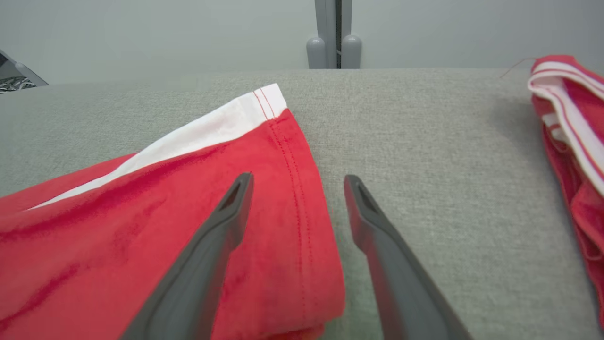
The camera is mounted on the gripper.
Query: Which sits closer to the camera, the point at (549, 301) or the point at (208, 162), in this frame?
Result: point at (549, 301)
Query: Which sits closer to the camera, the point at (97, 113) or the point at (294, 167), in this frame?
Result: point at (294, 167)
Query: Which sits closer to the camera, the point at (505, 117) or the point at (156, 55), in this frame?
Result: point at (505, 117)
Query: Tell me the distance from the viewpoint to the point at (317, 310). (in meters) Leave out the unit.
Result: 0.105
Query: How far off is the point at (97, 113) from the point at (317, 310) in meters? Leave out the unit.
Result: 0.283
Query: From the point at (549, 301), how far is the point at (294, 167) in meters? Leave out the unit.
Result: 0.142
